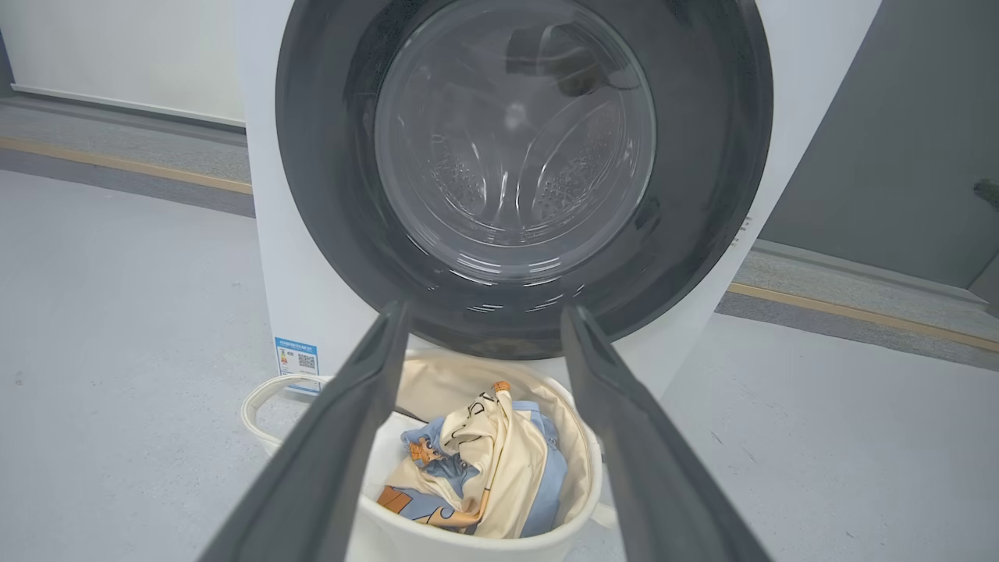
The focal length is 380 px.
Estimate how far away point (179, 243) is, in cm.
103.0
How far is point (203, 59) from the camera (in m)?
1.184
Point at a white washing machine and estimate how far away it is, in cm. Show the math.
Pixel: (525, 154)
Endpoints: (254, 198), (777, 198)
Size in pixels = 777 - 254 = 523 px
Real size ≈ 62.6 cm
Depth = focal length * real size / size in pixels = 380 * 62.6 / 523 = 45.5 cm
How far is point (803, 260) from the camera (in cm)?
140.9
